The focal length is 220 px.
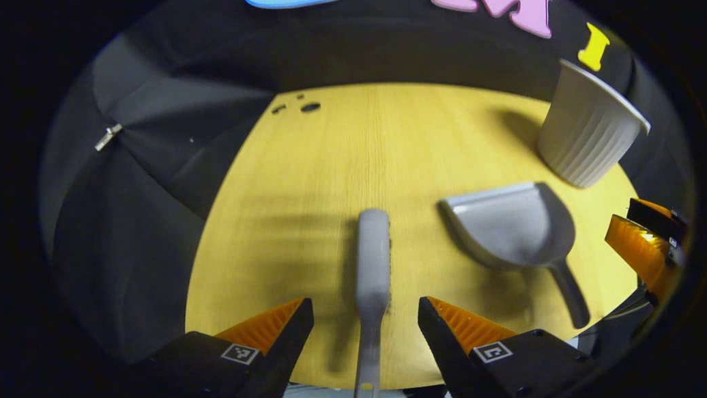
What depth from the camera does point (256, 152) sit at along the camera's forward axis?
36.9 cm

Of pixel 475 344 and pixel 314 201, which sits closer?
pixel 475 344

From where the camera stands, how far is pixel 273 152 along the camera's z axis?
36.1cm

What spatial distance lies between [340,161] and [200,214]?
14.47 inches

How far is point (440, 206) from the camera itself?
0.265m

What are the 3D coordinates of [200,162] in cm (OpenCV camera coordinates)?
(-38.9, -10.7, 45.1)

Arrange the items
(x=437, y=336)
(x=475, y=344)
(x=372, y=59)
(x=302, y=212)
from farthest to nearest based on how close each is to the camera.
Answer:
(x=372, y=59)
(x=302, y=212)
(x=437, y=336)
(x=475, y=344)

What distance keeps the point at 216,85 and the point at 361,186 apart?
1.537ft

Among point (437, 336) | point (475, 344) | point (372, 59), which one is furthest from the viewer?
point (372, 59)

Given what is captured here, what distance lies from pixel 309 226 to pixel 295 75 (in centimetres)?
41.5

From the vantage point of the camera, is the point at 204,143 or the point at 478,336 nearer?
the point at 478,336

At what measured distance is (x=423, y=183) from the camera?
0.287 metres

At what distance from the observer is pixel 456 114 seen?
14.85 inches

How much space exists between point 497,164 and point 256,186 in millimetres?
388

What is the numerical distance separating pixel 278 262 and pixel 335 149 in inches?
8.38

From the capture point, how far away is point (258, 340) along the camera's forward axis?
3.01 inches

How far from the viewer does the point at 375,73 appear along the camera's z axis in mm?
432

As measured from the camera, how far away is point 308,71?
0.423m

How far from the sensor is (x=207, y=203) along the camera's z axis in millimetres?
436

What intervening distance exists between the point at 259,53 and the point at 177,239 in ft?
1.656

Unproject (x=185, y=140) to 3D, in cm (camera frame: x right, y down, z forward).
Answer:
(-41.0, -16.5, 39.9)

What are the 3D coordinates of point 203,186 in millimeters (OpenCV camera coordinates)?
(-368, -39, 445)
